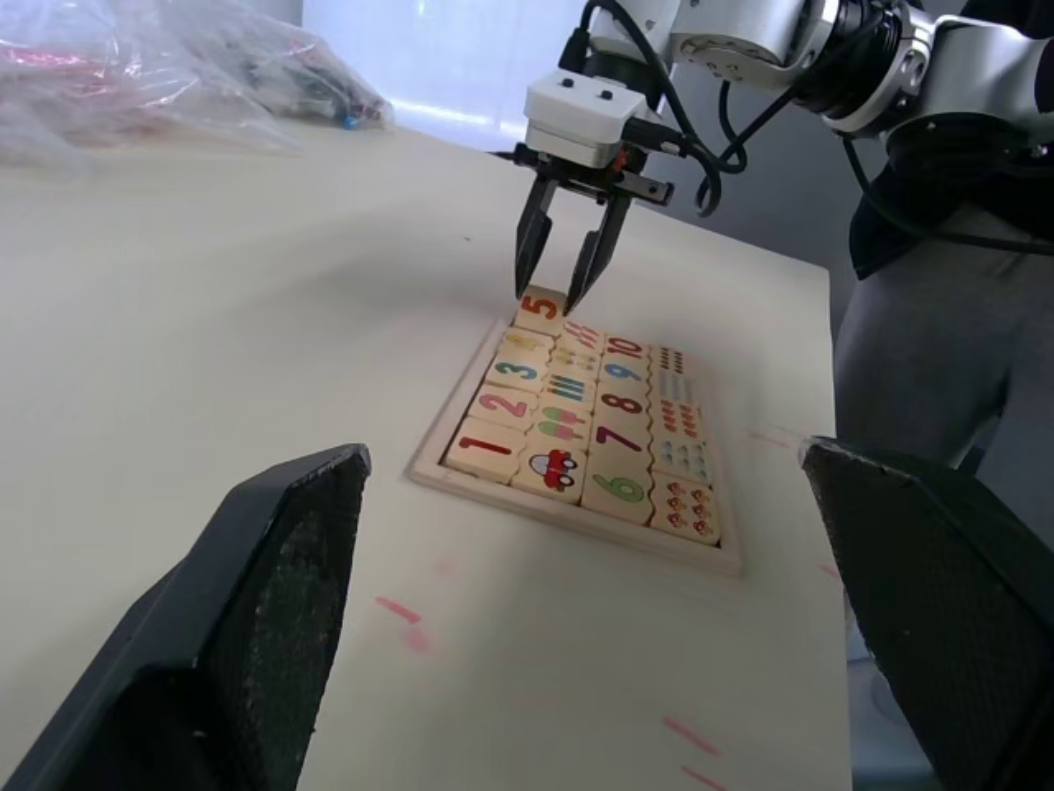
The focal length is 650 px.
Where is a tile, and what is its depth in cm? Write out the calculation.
Location: (485, 449)
Opposite edges: (454, 439), (519, 461)
Span in pixels = √((519 - 454)² + (461 - 439)²) = 69 px
Physical span ≈ 2.7 cm
Depth = focal length · physical span / span in pixels = 650 · 2.7 / 69 = 25.4 cm
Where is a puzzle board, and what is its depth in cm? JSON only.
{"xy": [572, 427], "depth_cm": 29.5}
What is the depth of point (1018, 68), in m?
0.328
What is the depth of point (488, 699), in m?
0.163
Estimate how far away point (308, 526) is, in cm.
7.6
